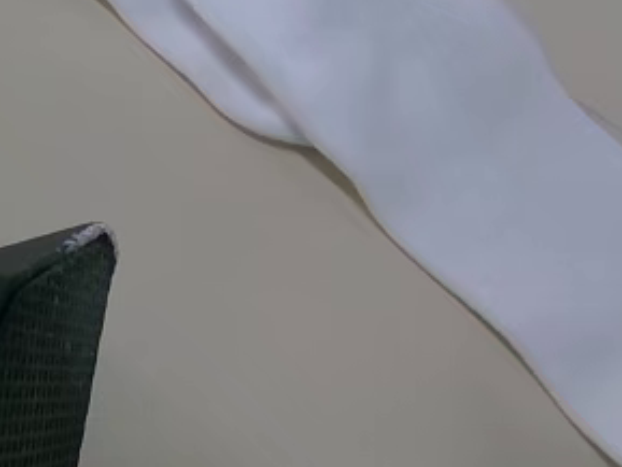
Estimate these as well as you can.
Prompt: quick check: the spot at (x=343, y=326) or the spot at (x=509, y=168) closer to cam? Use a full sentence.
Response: In the comparison between the spot at (x=343, y=326) and the spot at (x=509, y=168), the closer to the camera is the spot at (x=343, y=326).

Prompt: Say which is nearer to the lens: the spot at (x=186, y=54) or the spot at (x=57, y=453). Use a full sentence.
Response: Checking the spot at (x=186, y=54) against the spot at (x=57, y=453), the one with less depth is the spot at (x=57, y=453).

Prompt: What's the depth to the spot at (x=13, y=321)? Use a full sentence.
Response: The spot at (x=13, y=321) lies at roughly 7.3 cm from the camera.

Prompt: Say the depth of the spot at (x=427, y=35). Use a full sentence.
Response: Measured from the camera, the spot at (x=427, y=35) is 22.2 cm away.

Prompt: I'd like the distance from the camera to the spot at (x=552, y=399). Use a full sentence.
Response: The camera is separated from the spot at (x=552, y=399) by 17.5 cm.

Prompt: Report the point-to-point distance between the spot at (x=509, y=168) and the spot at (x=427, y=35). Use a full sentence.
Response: Going straight from the spot at (x=509, y=168) to the spot at (x=427, y=35) covers 4.2 cm.

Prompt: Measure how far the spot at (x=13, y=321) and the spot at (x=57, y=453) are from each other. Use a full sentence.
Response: Going straight from the spot at (x=13, y=321) to the spot at (x=57, y=453) covers 1.8 cm.

